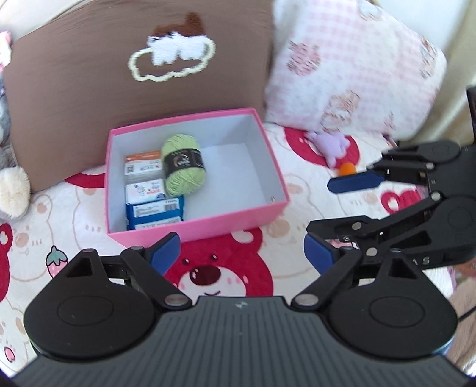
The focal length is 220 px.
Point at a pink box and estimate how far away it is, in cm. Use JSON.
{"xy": [243, 192], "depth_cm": 45.5}
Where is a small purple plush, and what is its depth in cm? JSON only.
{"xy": [333, 144], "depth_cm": 51.7}
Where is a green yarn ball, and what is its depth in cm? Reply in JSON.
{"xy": [184, 182], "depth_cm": 38.7}
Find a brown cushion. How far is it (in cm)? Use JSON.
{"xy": [71, 87], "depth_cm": 30.4}
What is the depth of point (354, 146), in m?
0.573
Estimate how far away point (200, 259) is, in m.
0.377
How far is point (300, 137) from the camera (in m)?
0.552
